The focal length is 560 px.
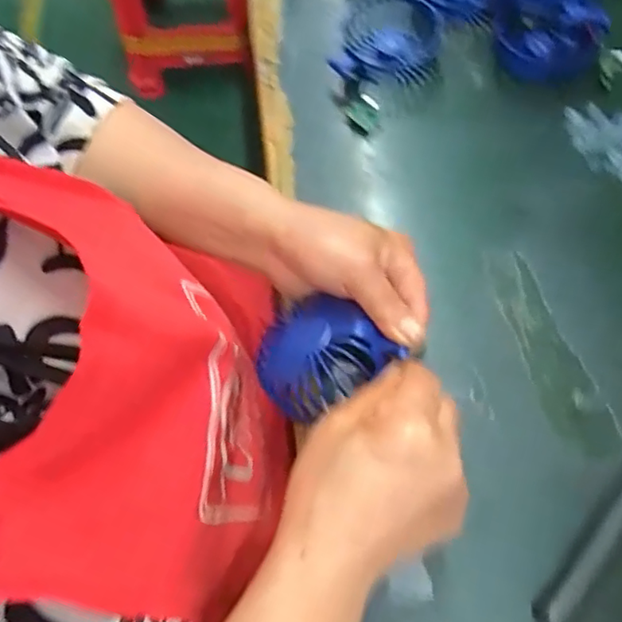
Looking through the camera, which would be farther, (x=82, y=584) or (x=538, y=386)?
(x=538, y=386)

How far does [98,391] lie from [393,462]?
13.1cm

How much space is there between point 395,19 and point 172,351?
0.385 m

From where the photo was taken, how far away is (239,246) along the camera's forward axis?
373 mm

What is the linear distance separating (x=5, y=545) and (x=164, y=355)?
3.70 inches

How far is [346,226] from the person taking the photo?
336mm

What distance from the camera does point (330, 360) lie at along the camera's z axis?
34.3 cm

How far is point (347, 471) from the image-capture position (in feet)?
0.853

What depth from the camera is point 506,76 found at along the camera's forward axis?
18.89 inches

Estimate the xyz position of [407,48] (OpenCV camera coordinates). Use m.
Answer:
(0.088, -0.237, 0.495)

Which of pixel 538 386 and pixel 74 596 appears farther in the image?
pixel 538 386

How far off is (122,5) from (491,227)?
103.8 centimetres

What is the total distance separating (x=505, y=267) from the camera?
0.422 metres

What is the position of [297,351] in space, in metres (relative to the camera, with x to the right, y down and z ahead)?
(-0.008, 0.025, 0.351)

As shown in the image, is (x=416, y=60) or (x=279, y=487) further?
(x=416, y=60)

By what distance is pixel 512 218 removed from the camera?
0.468m

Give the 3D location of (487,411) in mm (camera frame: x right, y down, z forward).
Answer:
(126, 71, 391)

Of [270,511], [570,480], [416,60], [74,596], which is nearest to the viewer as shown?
[74,596]

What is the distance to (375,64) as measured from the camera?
477 millimetres

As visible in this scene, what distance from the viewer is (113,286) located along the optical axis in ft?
0.783

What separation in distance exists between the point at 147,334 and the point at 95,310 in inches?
1.17

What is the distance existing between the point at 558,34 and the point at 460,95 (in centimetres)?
10.0

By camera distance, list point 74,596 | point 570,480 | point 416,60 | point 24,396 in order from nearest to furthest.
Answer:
point 74,596 → point 24,396 → point 570,480 → point 416,60
